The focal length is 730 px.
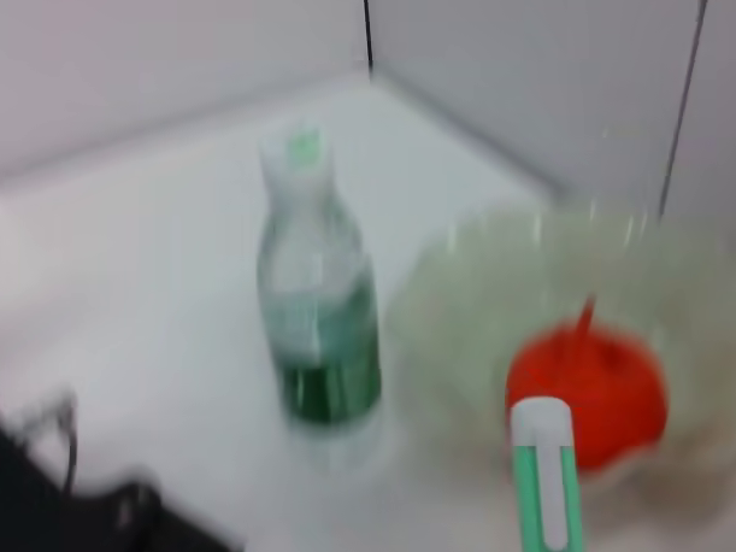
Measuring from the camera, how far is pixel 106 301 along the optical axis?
1.710 ft

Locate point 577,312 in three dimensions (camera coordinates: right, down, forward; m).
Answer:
(0.134, 0.023, 0.466)

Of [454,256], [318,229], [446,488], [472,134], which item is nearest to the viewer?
[318,229]

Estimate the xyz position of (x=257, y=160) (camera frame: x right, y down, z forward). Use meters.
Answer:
(-0.098, -0.102, 0.646)

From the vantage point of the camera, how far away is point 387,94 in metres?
0.71

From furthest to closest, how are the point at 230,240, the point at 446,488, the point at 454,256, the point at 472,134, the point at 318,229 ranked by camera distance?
1. the point at 472,134
2. the point at 230,240
3. the point at 454,256
4. the point at 446,488
5. the point at 318,229

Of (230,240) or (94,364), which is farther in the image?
(230,240)

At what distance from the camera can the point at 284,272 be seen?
13.32 inches

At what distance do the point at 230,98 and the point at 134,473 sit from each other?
0.43 meters

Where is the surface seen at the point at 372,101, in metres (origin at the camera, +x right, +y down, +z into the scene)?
(0.005, -0.169, 0.706)

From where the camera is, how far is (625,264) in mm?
464

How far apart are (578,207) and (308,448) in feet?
0.73

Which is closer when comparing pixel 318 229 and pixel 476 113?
pixel 318 229

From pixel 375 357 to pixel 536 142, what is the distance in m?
0.30

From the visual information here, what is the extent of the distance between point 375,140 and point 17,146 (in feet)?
1.08

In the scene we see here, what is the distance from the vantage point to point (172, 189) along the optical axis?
24.44 inches

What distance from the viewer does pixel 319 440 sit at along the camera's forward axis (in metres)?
0.41

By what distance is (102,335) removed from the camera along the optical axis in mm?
495

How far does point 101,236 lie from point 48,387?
152mm

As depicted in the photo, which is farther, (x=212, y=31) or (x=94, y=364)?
(x=212, y=31)

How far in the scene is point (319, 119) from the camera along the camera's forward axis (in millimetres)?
689

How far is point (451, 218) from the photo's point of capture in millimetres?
564

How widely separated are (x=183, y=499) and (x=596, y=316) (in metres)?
0.27
